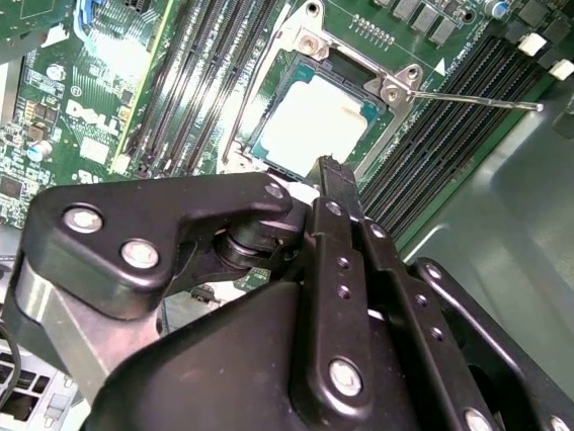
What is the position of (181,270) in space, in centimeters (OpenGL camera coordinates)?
(-2.6, -1.4, -10.0)

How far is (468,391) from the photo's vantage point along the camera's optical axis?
0.240 ft

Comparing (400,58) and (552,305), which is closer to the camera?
(552,305)

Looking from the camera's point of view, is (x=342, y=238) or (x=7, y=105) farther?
(x=7, y=105)

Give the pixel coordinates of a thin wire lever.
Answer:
[478,99]

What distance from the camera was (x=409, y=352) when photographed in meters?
0.082

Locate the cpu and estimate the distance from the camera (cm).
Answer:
(313, 124), 19.6 cm

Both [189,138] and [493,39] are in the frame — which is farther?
[189,138]

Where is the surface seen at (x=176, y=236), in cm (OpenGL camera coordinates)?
(-2.2, -0.4, -8.2)

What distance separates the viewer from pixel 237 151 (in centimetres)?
21.0

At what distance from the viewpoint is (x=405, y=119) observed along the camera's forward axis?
0.203 meters

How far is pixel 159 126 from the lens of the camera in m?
0.202

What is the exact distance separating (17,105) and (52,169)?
3.6 centimetres

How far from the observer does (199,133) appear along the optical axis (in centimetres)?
20.5

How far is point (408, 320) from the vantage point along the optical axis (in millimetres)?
87

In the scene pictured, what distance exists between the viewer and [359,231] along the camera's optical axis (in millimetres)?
126

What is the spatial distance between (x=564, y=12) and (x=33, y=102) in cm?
25.3

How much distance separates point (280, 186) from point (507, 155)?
0.491 ft
